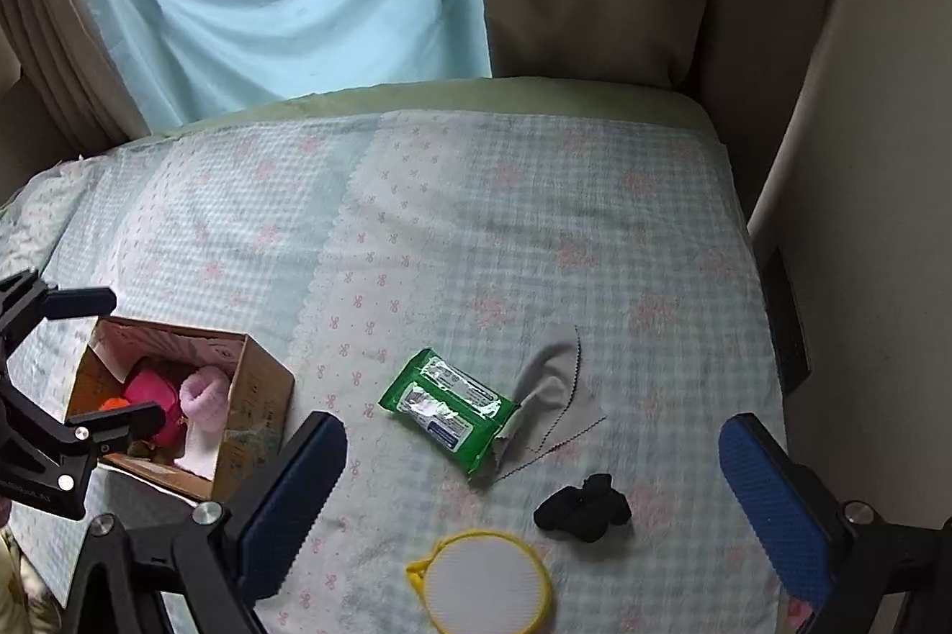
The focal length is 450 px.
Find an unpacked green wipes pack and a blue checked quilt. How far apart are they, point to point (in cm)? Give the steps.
Unpacked green wipes pack: pixel (451, 405), depth ~ 38.5 cm
Blue checked quilt: pixel (355, 243), depth ~ 52.9 cm
Offset in the image plane ~ 22.1 cm
Depth offset = 52.9 - 38.5 = 14.4 cm
Total distance = sqrt(offset in the image plane**2 + depth offset**2) = sqrt(22.1**2 + 14.4**2) = 26.4 cm
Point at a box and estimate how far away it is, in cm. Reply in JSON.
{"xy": [263, 383], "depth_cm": 37.4}
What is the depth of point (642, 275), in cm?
47.2
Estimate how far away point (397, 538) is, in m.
0.34
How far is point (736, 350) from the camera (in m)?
0.41
